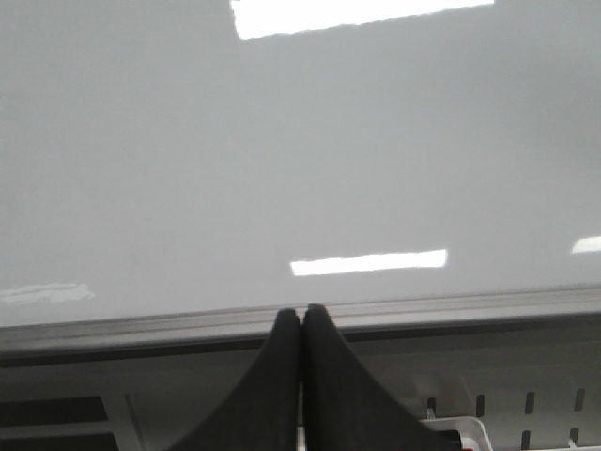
viewer distance to the spot at (128, 171): 13.3 inches
more distant: the spot at (82, 190) or the spot at (224, 403): The spot at (82, 190)
farther object (the spot at (315, 349) | the spot at (333, 241)): The spot at (333, 241)
sensor-to-spot at (238, 275) distance: 12.6 inches
the spot at (543, 40) depth (from camera): 12.6 inches
real distance the spot at (128, 171) to the spot at (82, 190): 1.4 inches
